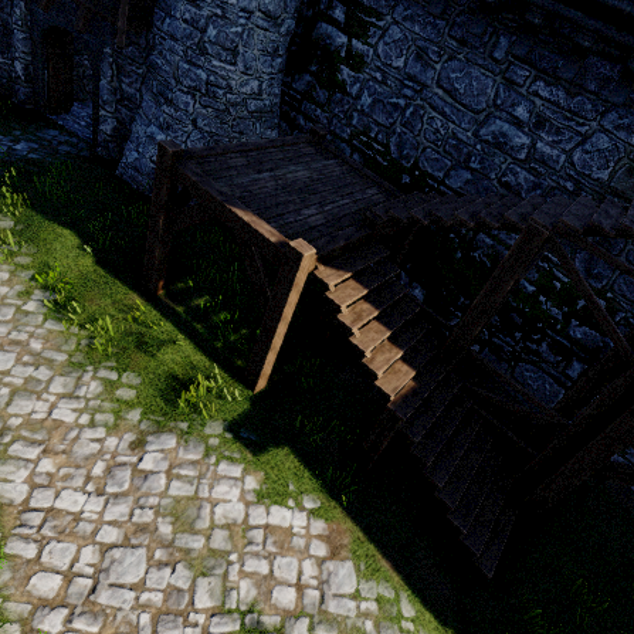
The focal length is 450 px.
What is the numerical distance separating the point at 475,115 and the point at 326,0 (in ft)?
15.2

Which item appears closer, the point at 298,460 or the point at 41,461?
the point at 41,461

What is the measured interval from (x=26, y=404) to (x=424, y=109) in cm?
935

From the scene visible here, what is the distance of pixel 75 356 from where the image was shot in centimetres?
826

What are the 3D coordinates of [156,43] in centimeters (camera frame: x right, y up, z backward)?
(-369, 643, -1044)

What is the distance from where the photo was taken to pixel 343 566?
6729 mm

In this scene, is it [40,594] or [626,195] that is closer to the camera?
[40,594]

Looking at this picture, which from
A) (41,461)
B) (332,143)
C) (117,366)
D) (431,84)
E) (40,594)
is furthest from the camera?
(332,143)

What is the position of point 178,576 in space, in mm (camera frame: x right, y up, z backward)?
(-1697, -3215, -6208)

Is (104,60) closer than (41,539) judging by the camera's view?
No

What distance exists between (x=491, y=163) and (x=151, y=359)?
789cm

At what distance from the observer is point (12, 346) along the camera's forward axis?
8022 mm

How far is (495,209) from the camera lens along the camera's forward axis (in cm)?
695

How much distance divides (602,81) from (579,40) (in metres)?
0.88

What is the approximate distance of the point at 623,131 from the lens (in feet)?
24.9

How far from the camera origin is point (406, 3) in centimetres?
910

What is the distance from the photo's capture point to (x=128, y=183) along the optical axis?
12.0 meters

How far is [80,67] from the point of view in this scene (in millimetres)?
14598

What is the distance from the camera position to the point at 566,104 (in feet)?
26.2

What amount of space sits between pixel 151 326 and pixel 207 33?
6.22 m

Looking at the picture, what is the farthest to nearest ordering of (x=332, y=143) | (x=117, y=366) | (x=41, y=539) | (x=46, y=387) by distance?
(x=332, y=143), (x=117, y=366), (x=46, y=387), (x=41, y=539)

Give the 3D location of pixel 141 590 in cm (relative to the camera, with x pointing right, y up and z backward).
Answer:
(-207, -325, -601)

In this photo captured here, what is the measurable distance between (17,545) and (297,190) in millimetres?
6256
